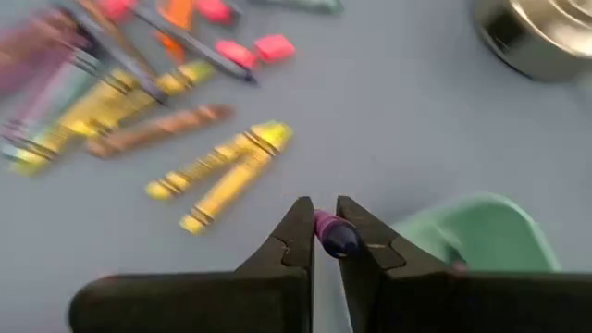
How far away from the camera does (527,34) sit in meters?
0.205

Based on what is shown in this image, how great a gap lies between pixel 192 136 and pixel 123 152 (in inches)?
1.77

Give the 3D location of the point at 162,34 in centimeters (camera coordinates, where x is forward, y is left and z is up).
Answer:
(20.3, 8.8, 8.9)

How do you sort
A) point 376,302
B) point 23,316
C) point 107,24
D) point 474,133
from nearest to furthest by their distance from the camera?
point 376,302 < point 23,316 < point 107,24 < point 474,133

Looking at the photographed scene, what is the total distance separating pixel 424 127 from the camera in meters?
0.217

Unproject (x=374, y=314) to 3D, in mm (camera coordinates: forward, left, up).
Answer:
(65, -18, -32)

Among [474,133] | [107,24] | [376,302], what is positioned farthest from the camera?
[474,133]

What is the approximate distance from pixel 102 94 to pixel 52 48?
0.151 feet

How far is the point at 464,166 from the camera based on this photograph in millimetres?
216

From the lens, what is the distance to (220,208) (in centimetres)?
19.2

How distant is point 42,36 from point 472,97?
0.989ft

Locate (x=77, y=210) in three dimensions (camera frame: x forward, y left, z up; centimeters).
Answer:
(18.6, 13.4, -2.8)

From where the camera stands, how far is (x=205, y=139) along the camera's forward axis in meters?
0.200

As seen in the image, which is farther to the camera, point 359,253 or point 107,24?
point 107,24

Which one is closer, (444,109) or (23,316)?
(23,316)

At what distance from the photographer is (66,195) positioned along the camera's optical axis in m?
0.187

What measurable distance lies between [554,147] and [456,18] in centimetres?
12.4

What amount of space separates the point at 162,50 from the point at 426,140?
0.644 ft

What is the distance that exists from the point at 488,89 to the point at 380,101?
0.088m

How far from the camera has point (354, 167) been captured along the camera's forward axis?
208 mm

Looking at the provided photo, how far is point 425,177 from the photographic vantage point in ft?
0.695

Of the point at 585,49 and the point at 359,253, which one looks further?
the point at 585,49

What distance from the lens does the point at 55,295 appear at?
178 millimetres
